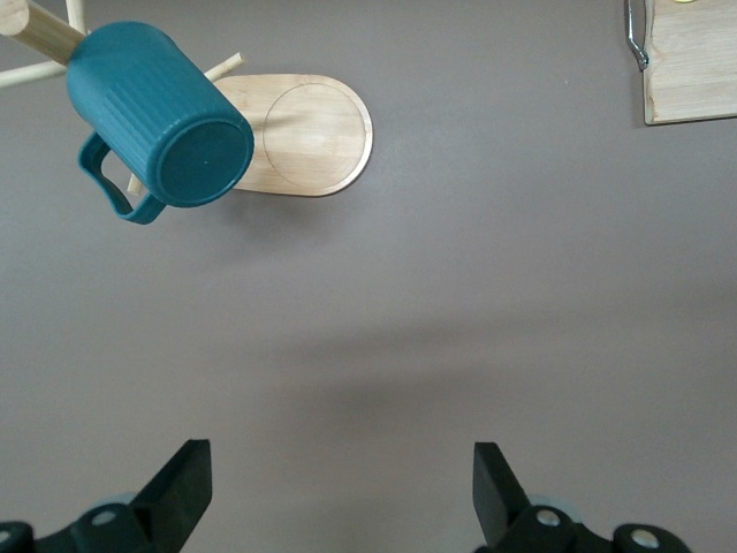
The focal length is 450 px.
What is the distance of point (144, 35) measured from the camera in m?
0.277

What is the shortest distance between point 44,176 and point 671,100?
28.88 inches

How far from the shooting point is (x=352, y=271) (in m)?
0.536

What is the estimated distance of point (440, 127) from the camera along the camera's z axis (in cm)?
51.5

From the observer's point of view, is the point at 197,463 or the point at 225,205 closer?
the point at 197,463

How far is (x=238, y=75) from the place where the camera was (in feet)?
1.693

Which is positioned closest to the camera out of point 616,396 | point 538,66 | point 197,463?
point 197,463

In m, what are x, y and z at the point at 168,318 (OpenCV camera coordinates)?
(-0.252, 0.046, 0.551)

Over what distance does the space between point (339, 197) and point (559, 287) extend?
0.925ft

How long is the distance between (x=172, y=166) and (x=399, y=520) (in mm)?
505

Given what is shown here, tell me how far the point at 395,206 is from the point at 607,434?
38.2cm

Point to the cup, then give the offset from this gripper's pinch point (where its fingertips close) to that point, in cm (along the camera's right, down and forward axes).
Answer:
(161, 121), offset (-10.9, -15.3, 8.8)

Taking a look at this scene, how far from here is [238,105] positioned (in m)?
0.514

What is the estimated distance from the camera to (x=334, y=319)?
543 mm

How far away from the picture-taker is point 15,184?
0.540 meters

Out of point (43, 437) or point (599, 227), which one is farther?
point (43, 437)

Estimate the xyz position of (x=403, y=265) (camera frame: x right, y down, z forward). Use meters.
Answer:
(0.038, -0.019, 0.533)

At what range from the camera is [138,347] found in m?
0.556
